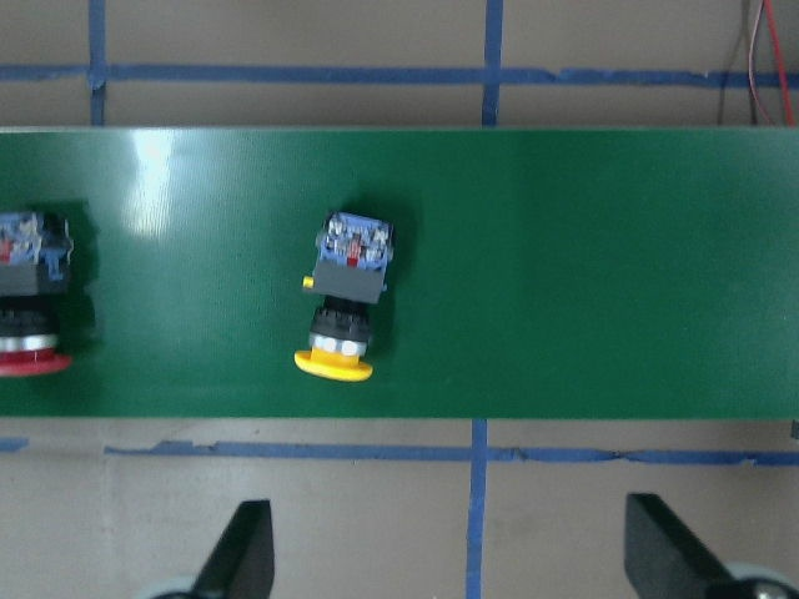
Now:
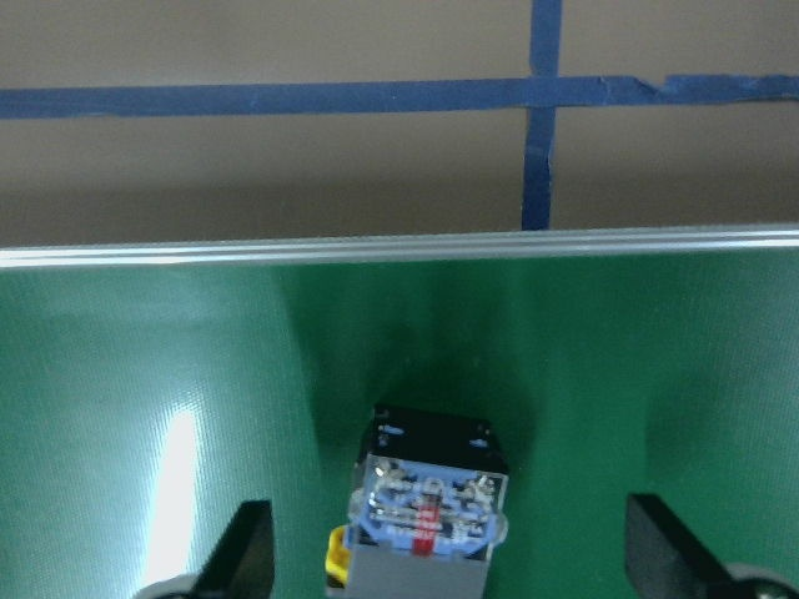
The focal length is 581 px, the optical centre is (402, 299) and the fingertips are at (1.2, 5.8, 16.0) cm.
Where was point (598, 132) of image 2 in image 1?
[523, 98]
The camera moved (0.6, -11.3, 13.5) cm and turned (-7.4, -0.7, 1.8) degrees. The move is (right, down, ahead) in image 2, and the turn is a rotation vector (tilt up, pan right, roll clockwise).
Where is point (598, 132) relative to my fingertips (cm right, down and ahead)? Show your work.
Match in image 1: (523, 98)
Lens distortion: small
With the camera's turn undone = (523, 98) rotated by (7.4, 0.7, -1.8) degrees = (529, 5)
Shift in y = 5 - 132 = -127 px
Pixels from centre = 5 - 299 = -294 px
Depth = (focal length · move down - pixels from centre · move ahead) / shift = (581 · (-11.3) - (-294) · 13.5) / (-127) = (-6565.3 - (-3969)) / (-127) = -2596.3 / (-127) = 20.4 cm
Right of the camera = (x - centre x) · depth / focal length = (598 - 402) · 20.4 / 581 = 6.9 cm
Down from the camera = (y - centre y) · depth / focal length = (132 - 299) · 20.4 / 581 = -5.9 cm
From the fingertips = (right, down, depth) - fingertips = (6.9, -5.9, 20.4) - (1.2, 5.8, 16.0) = (5.7, -11.7, 4.4) cm
Between the fingers? no
